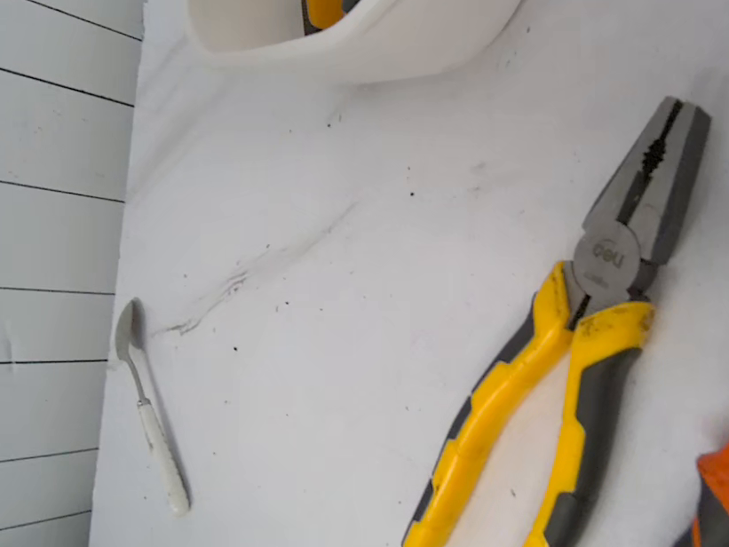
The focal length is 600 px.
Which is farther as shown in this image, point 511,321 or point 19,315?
point 19,315

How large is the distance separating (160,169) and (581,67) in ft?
1.161

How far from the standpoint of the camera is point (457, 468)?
0.208 meters

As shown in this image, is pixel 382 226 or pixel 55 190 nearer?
pixel 382 226

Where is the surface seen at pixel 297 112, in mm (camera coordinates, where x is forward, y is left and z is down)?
(332, 35, -79)

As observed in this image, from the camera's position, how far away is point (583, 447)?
170mm

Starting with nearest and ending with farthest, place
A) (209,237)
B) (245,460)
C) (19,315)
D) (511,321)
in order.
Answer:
(511,321) → (245,460) → (209,237) → (19,315)

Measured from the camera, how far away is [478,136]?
0.231 metres

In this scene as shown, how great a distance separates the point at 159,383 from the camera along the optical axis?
0.445 meters

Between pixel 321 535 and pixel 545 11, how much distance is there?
0.769 ft

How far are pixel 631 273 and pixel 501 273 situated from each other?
0.192 feet

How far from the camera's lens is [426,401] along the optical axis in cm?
24.0

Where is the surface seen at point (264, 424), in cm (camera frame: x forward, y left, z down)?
(33.3, 5.5, 7.9)

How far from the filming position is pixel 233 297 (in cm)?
37.1

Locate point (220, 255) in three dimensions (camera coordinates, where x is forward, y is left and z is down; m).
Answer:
(0.387, 0.089, -0.009)

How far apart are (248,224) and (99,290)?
0.286 metres

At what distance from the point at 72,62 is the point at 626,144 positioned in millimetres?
507

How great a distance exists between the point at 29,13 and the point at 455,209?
0.453 m

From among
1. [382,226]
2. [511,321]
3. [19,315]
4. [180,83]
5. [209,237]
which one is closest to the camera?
[511,321]

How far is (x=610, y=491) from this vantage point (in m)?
0.177

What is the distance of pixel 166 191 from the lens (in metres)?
0.463

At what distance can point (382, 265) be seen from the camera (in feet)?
0.880

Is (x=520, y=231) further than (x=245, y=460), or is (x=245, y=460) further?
(x=245, y=460)
